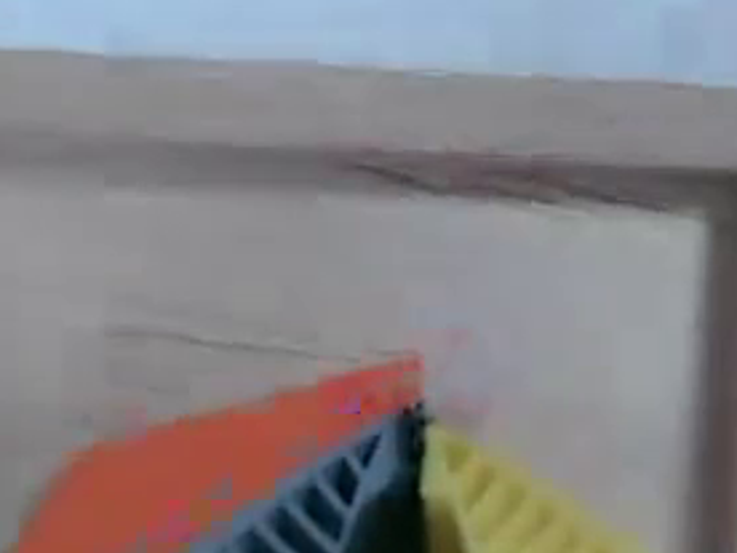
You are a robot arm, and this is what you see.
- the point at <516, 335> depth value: 5.8 inches
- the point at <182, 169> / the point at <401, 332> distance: 1.3 inches
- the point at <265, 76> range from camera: 5.8 inches
